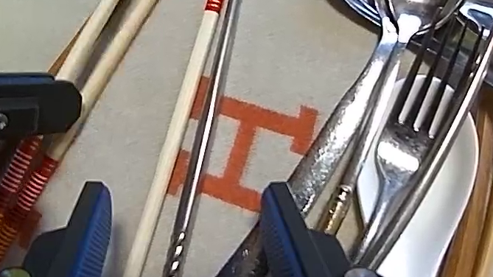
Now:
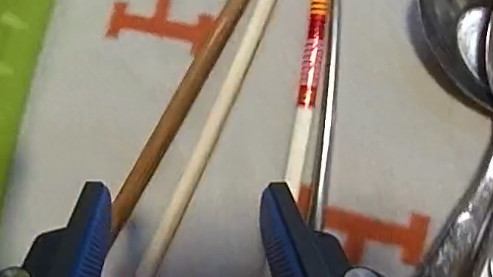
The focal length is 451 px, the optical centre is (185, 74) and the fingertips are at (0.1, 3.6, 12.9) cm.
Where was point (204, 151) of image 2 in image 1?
[121, 47]
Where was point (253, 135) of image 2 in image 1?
[164, 36]
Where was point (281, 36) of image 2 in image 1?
out of view
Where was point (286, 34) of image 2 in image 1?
out of view
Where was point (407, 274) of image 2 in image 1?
[296, 162]
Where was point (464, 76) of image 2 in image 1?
out of view
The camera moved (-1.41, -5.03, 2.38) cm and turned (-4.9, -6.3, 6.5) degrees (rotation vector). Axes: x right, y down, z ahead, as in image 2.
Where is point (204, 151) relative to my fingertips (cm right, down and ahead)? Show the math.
Same point in image 1: (121, 47)
Lens distortion: small
With the camera's turn undone = (121, 47) rotated by (4.9, 6.3, -6.5) degrees = (166, 13)
Shift in y = 13 - 151 = -138 px
Pixels from centre = 13 - 74 = -61 px
Depth = (focal length · move down - pixels from centre · move ahead) / shift = (451 · (-5.03) - (-61) · 2.38) / (-138) = (-2268.53 - (-145.18)) / (-138) = -2123.35 / (-138) = 15.4 cm
Right of the camera = (x - centre x) · depth / focal length = (204 - 185) · 15.4 / 451 = 0.6 cm
Down from the camera = (y - centre y) · depth / focal length = (151 - 74) · 15.4 / 451 = 2.6 cm
From the fingertips = (right, down, depth) - fingertips = (0.6, 2.6, 15.4) - (0.1, 3.6, 12.9) = (0.5, -1.0, 2.5) cm
Would closing now pinch that exact spot? no
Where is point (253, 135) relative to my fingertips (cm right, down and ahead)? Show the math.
Same point in image 1: (164, 36)
Lens distortion: small
With the camera's turn undone = (164, 36) rotated by (4.9, 6.3, -6.5) degrees = (207, -3)
Shift in y = -3 - 135 = -138 px
Pixels from centre = -3 - 74 = -77 px
Depth = (focal length · move down - pixels from centre · move ahead) / shift = (451 · (-5.03) - (-77) · 2.38) / (-138) = (-2268.53 - (-183.26)) / (-138) = -2085.27 / (-138) = 15.1 cm
Right of the camera = (x - centre x) · depth / focal length = (253 - 185) · 15.1 / 451 = 2.3 cm
Down from the camera = (y - centre y) · depth / focal length = (135 - 74) · 15.1 / 451 = 2.0 cm
From the fingertips = (right, down, depth) - fingertips = (2.3, 2.0, 15.1) - (0.1, 3.6, 12.9) = (2.2, -1.6, 2.2) cm
Would closing now pinch that exact spot? no
